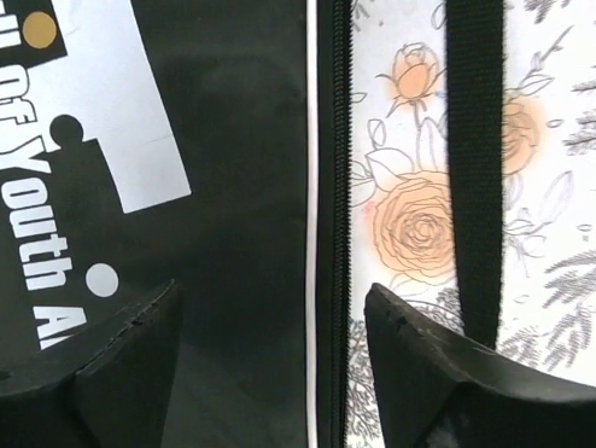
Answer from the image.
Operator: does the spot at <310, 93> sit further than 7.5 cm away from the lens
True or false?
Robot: true
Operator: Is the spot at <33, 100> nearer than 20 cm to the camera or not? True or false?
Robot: true
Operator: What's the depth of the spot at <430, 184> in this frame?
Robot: It's about 17.5 cm away.
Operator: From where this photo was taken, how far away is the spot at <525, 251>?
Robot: Maybe 17.9 cm.
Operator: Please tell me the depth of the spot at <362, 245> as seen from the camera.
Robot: It's about 17.8 cm away.
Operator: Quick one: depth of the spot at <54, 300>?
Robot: Estimated at 16.6 cm.
